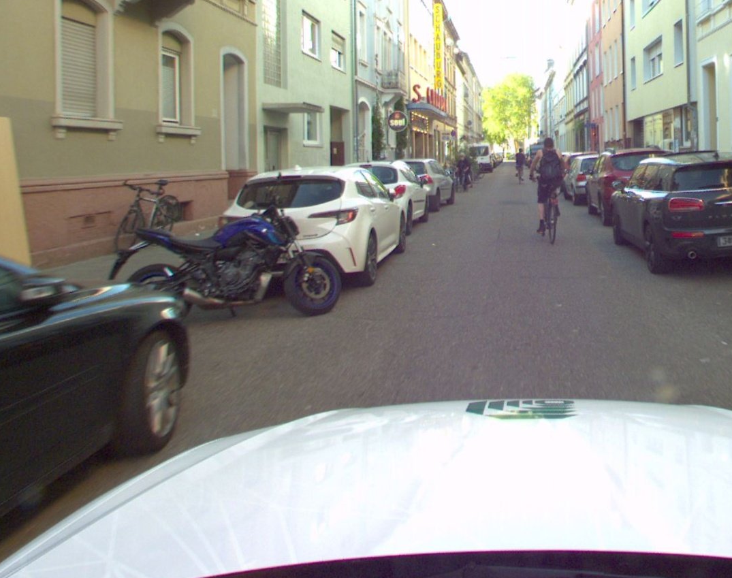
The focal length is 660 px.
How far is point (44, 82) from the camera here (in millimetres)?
9469

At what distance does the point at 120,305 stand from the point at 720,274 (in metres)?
6.65

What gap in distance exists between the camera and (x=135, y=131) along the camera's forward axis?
11617mm

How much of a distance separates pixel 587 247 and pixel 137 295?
7671mm

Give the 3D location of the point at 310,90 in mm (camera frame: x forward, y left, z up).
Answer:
(20371, 1660, 5992)

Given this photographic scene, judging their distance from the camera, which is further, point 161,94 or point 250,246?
point 161,94

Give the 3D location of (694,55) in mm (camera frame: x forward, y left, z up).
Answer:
(17679, -9876, 6793)

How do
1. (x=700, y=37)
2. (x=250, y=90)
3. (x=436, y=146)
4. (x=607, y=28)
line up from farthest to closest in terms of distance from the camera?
(x=436, y=146) → (x=607, y=28) → (x=700, y=37) → (x=250, y=90)

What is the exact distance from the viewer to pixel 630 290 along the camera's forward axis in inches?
271

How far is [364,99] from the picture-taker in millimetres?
27336

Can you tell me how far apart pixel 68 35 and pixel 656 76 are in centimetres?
1980

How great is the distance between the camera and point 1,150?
8.67 metres

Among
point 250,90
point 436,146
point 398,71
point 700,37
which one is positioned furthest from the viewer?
point 436,146

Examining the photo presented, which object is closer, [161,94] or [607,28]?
[161,94]

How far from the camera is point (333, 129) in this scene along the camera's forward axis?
2583 centimetres

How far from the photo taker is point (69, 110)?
10403mm

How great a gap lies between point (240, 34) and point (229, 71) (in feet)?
2.97

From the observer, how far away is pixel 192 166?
13.5m

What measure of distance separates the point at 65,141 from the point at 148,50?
8.80 ft

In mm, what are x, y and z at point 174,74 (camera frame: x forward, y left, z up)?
(13079, 3544, 4042)

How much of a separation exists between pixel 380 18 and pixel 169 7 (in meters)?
19.8

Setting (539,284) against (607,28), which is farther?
(607,28)

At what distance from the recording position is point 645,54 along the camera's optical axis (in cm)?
2439
